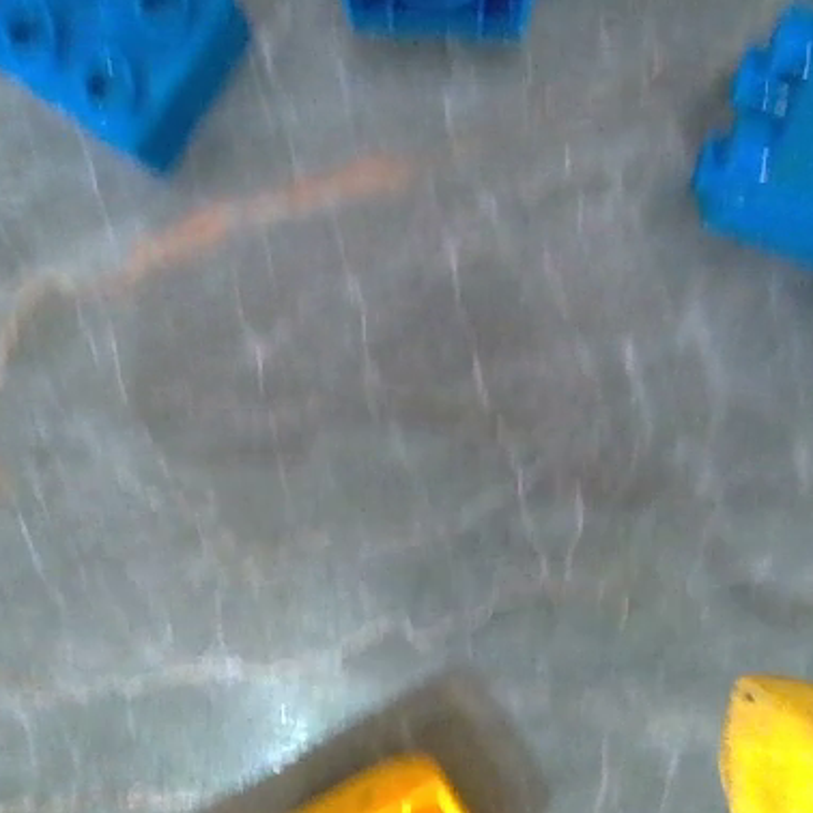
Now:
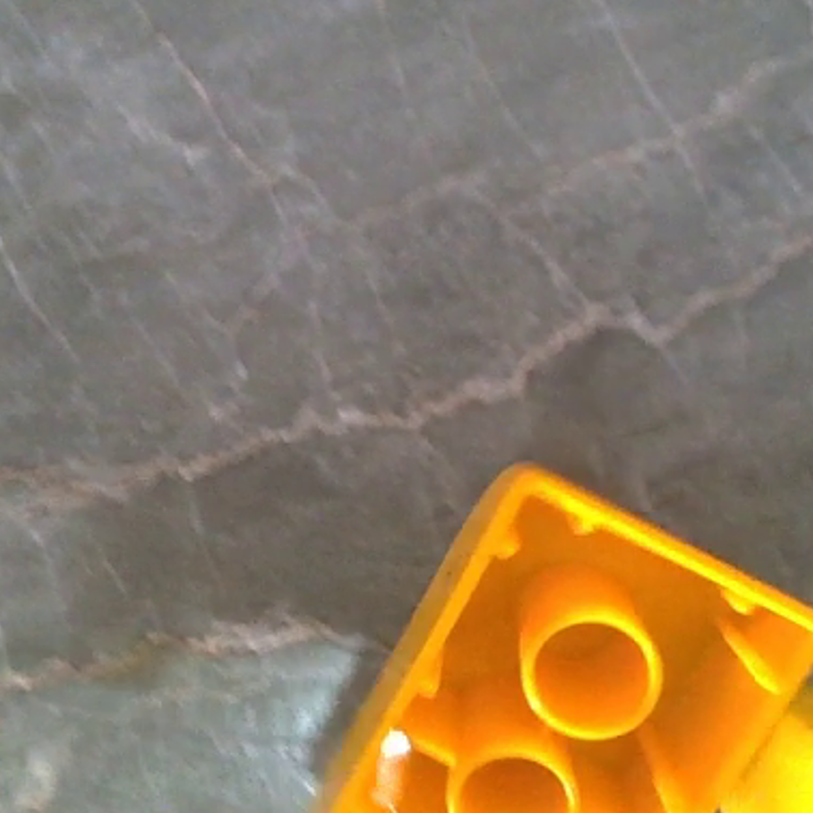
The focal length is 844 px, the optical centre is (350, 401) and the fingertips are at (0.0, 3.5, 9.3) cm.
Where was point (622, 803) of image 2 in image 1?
out of view
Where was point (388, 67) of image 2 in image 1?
[276, 468]
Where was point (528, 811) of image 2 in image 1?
out of view
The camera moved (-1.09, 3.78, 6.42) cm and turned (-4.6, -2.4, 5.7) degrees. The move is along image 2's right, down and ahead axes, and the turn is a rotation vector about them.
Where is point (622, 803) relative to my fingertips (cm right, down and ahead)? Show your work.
In image 1: out of view, so can't triangulate
Estimated depth ≈ 8.9 cm
Right of the camera = (x - centre x) × depth / focal length = (622 - 350) × 8.9 / 844 = 2.9 cm
Down from the camera = (y - centre y) × depth / focal length = (803 - 401) × 8.9 / 844 = 4.2 cm
From the fingertips = (right, down, depth) - fingertips = (2.9, 4.2, 8.9) - (0.0, 3.5, 9.3) = (2.9, 0.7, -0.4) cm
Between the fingers? maybe
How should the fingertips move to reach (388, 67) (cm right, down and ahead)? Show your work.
In image 1: (276, 468)
Lens distortion: small
With the camera's turn undone = (276, 468) rotated by (4.6, 2.4, -5.7) degrees = (315, 405)
Parallax in y = 405 - 67 = 338 px
Pixels from centre = 405 - 401 = 4 px
Depth = (focal length × move down - pixels from centre × move ahead) / parallax = (844 × 3.78 - 4 × 6.42) / 338 = (3190.32 - 25.68) / 338 = 3164.64 / 338 = 9.4 cm
Right of the camera = (x - centre x) × depth / focal length = (388 - 350) × 9.4 / 844 = 0.4 cm
Down from the camera = (y - centre y) × depth / focal length = (67 - 401) × 9.4 / 844 = -3.7 cm
From the fingertips = (right, down, depth) - fingertips = (0.4, -3.7, 9.4) - (0.0, 3.5, 9.3) = (0.4, -7.2, 0.1) cm
Between the fingers? no
